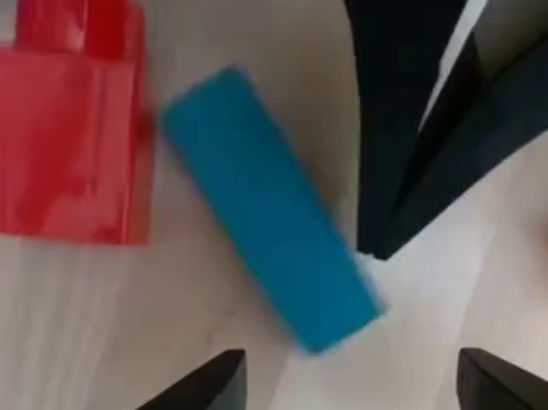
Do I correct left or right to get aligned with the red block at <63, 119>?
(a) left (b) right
(a) left

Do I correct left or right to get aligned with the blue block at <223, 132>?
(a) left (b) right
(a) left

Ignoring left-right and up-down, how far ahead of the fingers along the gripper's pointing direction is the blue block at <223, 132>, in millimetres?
30 millimetres

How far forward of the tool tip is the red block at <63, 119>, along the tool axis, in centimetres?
1.0 centimetres

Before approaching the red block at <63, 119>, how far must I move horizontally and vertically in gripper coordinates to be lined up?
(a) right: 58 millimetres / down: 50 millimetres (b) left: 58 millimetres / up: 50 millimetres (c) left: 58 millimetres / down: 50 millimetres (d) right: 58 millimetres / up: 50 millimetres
(b) left: 58 millimetres / up: 50 millimetres

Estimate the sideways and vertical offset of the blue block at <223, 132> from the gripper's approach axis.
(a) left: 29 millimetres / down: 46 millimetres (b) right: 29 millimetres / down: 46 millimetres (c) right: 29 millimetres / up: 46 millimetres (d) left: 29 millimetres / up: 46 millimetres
(d) left: 29 millimetres / up: 46 millimetres

